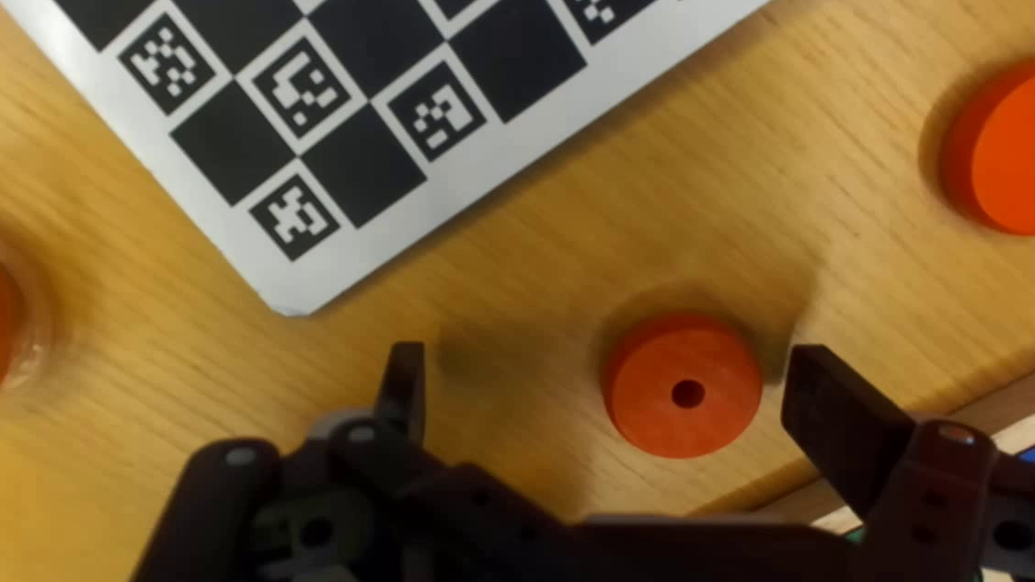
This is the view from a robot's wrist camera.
From this photo, how wide is the red-orange disc seen at 685,418, in metres? Answer in a sentence.
Answer:
My estimate is 0.038 metres.
Estimate how far from the lens the red-orange disc seen at 685,418 is. Use metres. Answer in a sentence.
Answer:
The red-orange disc seen at 685,418 sits about 0.163 metres away.
